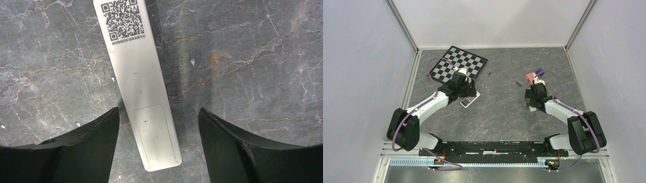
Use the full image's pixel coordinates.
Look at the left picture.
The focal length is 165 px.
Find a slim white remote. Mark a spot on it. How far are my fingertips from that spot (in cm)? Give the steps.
Where the fingertips would meet: pixel (159, 110), depth ≈ 15.0 cm
Slim white remote: pixel (145, 95), depth ≈ 13.0 cm
Ahead = object depth - fingertip depth = 13.0 - 15.0 = -2.0 cm
Right of the fingertips ≈ -1.1 cm
Down from the fingertips ≈ -1.4 cm
Total distance = √(ahead² + right² + down²) = √((-2.0)² + (-1.1)² + (-1.4)²) = 2.7 cm
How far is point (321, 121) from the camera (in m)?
0.163
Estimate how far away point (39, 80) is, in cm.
14.7
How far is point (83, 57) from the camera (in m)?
0.143
